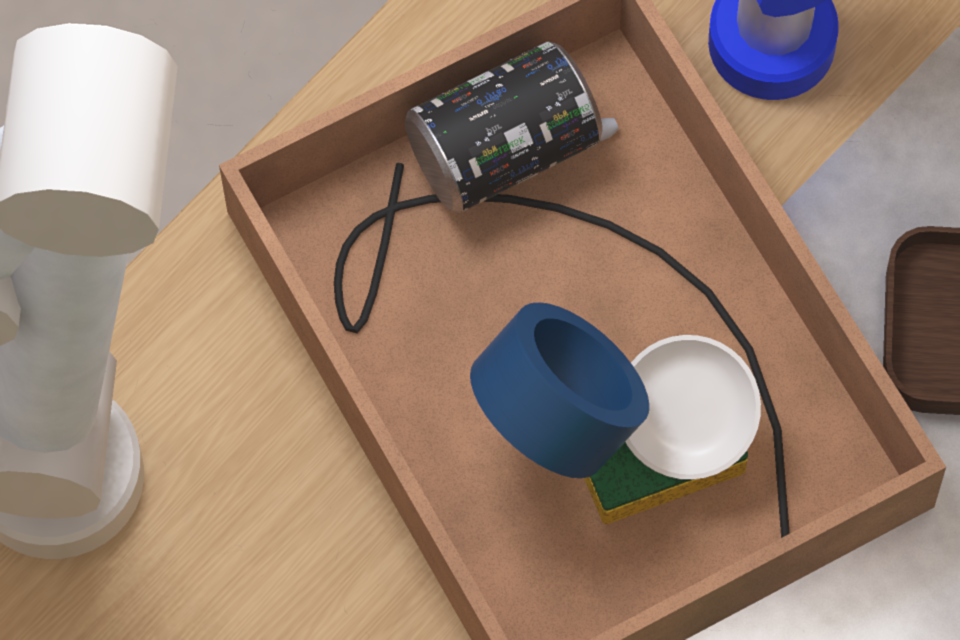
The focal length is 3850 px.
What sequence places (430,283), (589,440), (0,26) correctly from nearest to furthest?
(589,440), (430,283), (0,26)

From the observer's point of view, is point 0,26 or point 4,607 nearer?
point 4,607

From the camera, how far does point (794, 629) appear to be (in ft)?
7.938

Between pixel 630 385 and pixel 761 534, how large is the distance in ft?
0.451

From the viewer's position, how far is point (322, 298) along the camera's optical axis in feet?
8.218

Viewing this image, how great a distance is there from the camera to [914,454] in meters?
2.398

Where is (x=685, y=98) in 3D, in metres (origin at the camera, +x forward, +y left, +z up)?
(2.504, -0.134, 0.144)

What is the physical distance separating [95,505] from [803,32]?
0.561 meters

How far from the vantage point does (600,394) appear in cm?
240.8

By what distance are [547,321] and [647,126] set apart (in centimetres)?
21.8

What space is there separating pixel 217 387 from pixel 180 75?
89.0 cm

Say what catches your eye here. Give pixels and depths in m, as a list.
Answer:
- can (504, 126): 2.459 m

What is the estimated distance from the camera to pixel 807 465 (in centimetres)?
245.8

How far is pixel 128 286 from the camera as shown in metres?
2.515

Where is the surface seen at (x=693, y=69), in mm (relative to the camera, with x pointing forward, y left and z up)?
(2484, -138, 162)

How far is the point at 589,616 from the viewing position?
2.421 metres

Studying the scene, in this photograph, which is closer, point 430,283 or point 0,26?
point 430,283

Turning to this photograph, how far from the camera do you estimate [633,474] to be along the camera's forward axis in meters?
2.422
